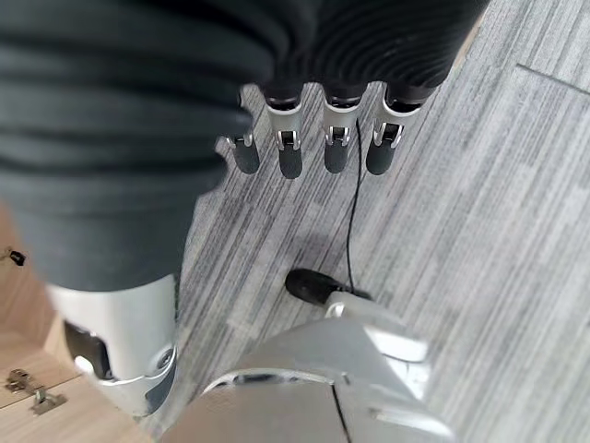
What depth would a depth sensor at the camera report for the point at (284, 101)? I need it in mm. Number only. 141
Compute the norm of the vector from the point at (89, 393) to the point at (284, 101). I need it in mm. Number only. 681
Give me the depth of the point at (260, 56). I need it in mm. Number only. 58
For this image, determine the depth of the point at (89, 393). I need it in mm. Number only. 572
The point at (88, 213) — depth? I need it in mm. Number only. 48
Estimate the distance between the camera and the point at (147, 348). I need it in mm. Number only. 78
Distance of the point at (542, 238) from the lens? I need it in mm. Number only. 549
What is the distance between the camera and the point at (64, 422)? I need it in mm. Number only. 495
